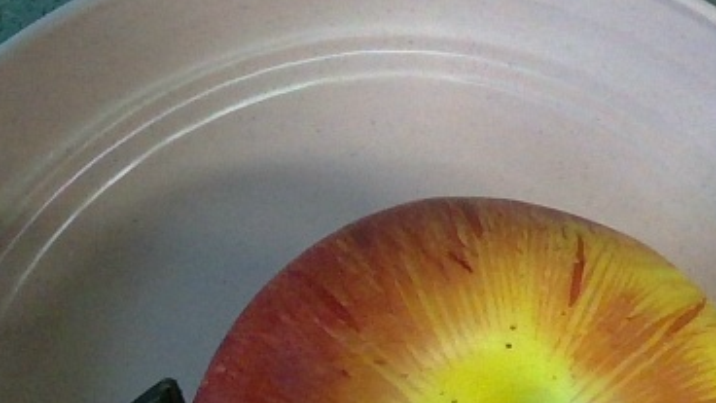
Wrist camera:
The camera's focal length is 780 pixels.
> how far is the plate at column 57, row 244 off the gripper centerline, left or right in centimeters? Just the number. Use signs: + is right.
-7.4
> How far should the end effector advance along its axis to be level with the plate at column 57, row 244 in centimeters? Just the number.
4.0
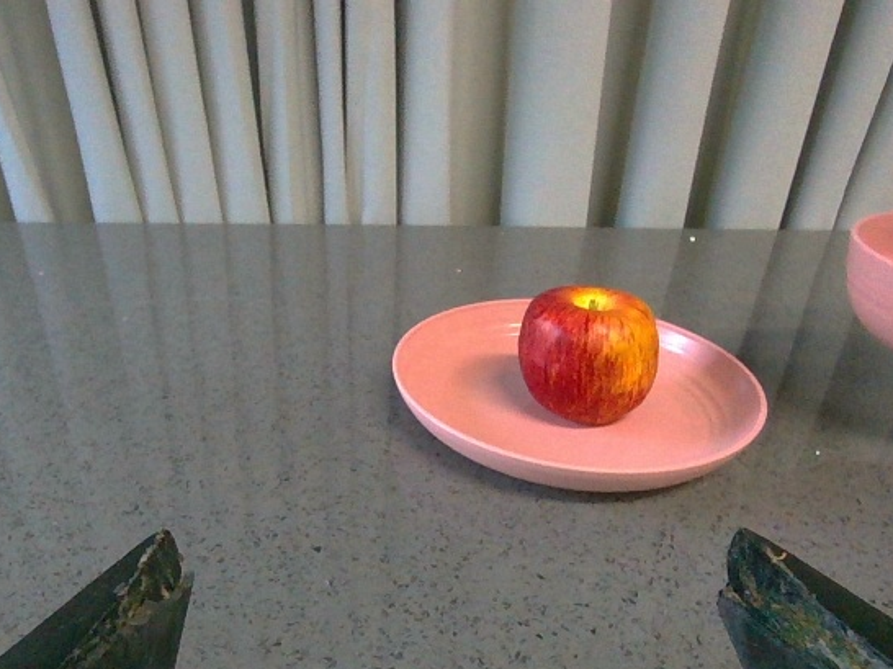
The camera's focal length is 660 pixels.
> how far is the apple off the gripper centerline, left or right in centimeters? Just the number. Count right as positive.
8.9
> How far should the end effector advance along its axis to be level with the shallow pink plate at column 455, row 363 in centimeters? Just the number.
27.8
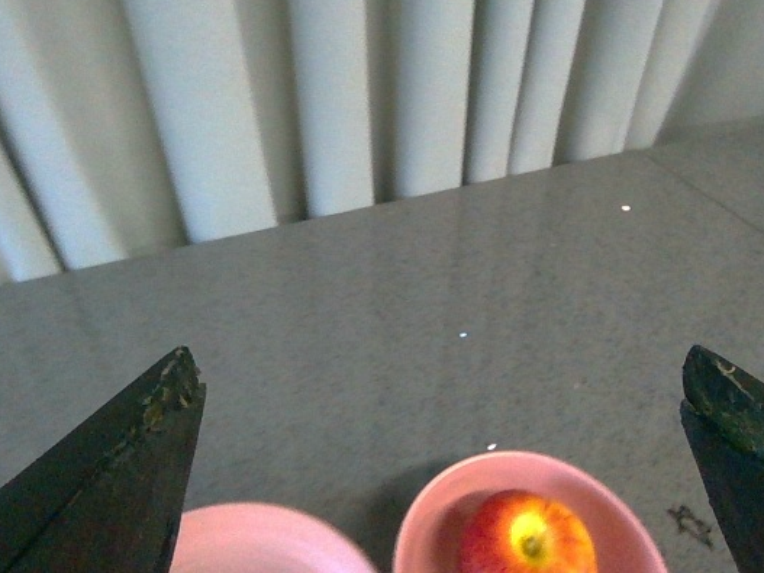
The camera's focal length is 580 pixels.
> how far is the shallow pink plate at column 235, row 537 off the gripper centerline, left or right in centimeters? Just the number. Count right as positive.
-9.1
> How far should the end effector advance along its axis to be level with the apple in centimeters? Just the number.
9.7
